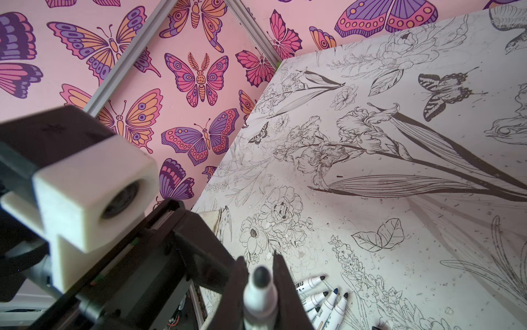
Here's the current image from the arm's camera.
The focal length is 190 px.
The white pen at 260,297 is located 35 millimeters from the end effector's fingertips.
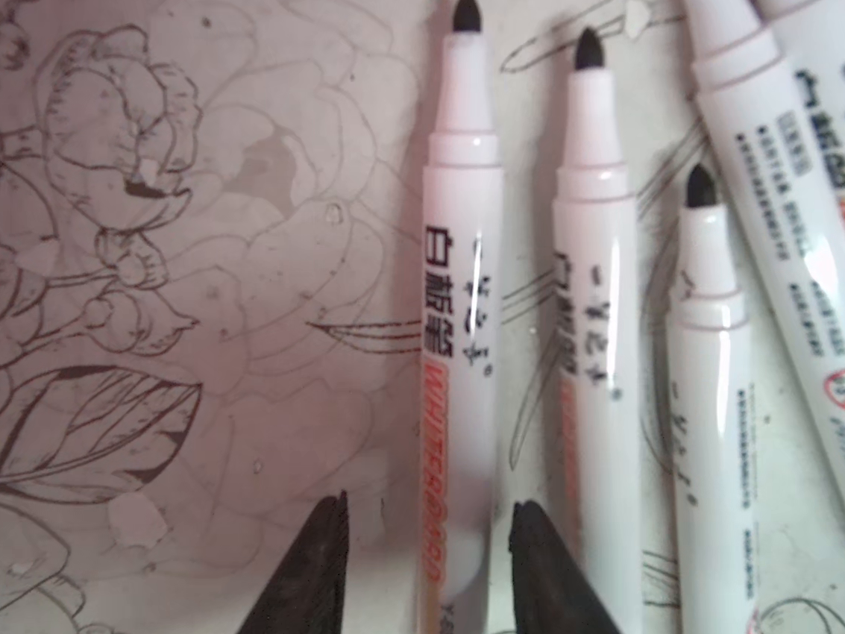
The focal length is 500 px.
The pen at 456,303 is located 43 millimeters from the end effector's fingertips.
